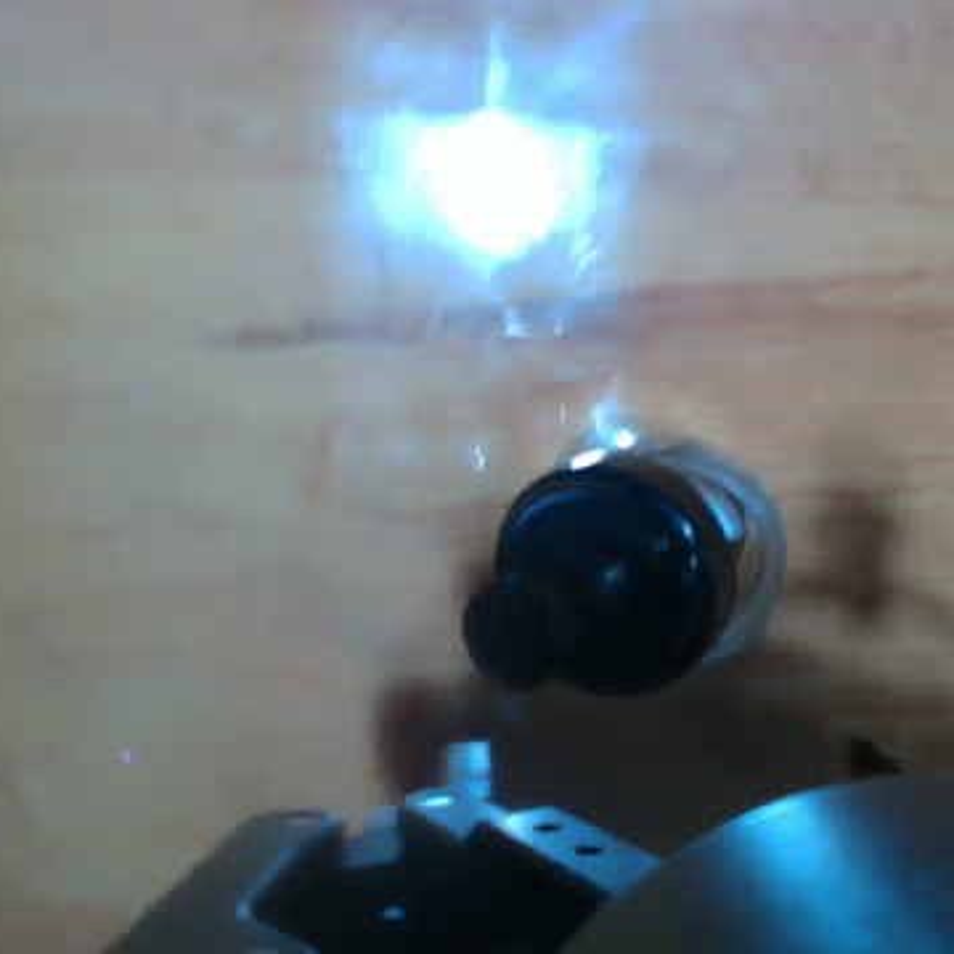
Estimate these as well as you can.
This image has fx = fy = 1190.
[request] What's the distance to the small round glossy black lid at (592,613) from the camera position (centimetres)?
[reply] 29.5 cm
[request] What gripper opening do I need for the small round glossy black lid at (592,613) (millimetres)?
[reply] 56 mm
